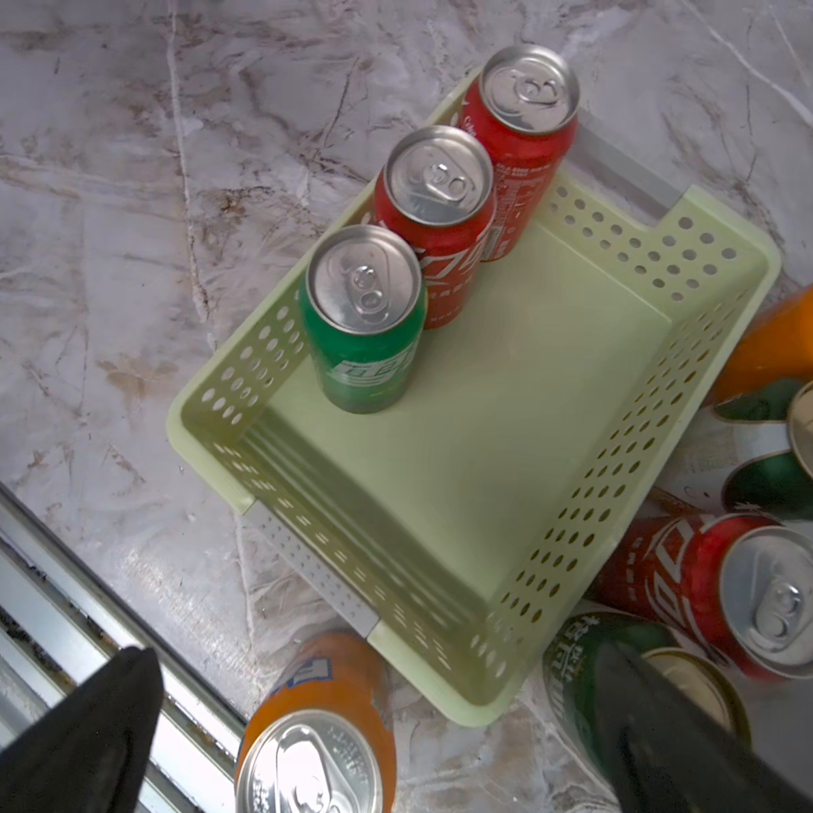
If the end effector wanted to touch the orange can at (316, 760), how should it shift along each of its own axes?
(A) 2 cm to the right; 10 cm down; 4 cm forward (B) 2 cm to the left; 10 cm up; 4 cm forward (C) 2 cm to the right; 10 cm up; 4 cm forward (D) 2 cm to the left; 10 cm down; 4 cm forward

D

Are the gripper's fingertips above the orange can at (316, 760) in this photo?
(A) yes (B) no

A

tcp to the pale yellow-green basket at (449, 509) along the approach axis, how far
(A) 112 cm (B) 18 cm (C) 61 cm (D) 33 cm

B

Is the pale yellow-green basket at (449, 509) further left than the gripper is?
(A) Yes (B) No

B

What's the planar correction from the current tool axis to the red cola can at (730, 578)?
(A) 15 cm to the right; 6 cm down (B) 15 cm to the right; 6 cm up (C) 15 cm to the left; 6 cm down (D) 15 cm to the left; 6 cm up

A

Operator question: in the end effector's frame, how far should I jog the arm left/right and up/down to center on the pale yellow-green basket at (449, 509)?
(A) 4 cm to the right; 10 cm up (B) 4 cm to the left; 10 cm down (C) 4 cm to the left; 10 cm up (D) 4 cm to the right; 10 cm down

D

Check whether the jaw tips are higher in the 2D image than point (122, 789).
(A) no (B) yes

B

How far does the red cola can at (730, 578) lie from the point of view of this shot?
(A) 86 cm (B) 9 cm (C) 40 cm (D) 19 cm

D

